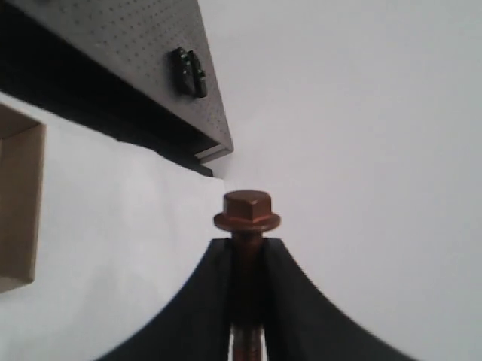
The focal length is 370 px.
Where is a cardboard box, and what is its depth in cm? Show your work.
Position in the image: (22, 134)
Edges: (22, 114), (22, 285)
Span in pixels = 285 − 114 = 171 px
Real span ≈ 14.9 cm
Depth = focal length × real span ÷ span in pixels = 370 × 14.9 ÷ 171 = 32.2 cm
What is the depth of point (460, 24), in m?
0.73
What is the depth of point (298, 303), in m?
0.08
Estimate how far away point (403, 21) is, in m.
0.78
